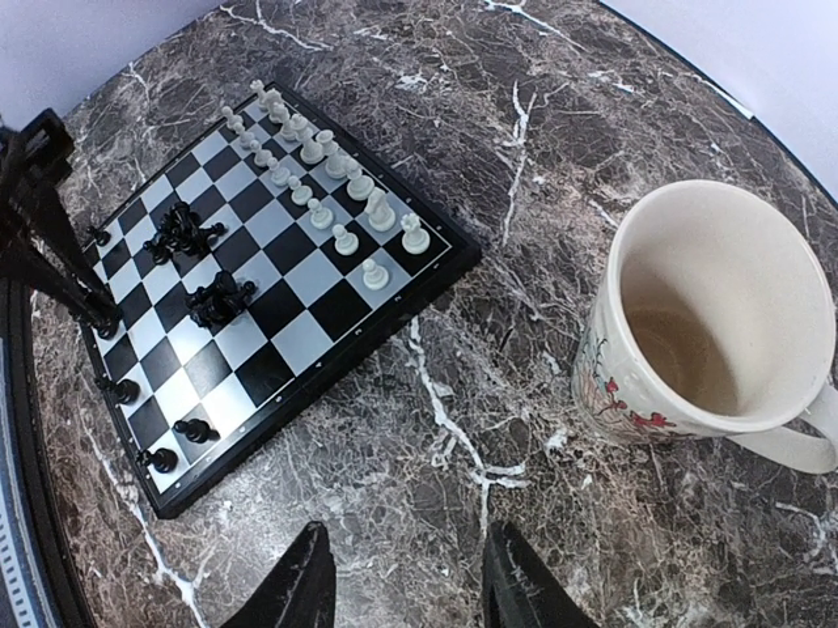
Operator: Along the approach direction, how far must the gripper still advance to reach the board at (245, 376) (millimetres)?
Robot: Around 169 millimeters
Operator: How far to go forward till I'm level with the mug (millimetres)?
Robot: Around 113 millimeters
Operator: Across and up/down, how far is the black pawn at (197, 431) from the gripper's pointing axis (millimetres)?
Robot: Left 136 millimeters; down 93 millimeters
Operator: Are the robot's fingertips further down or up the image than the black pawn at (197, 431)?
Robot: Down
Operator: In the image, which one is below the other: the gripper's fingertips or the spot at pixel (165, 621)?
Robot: The spot at pixel (165, 621)
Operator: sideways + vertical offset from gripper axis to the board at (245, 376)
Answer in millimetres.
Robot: Left 105 millimeters; down 67 millimeters
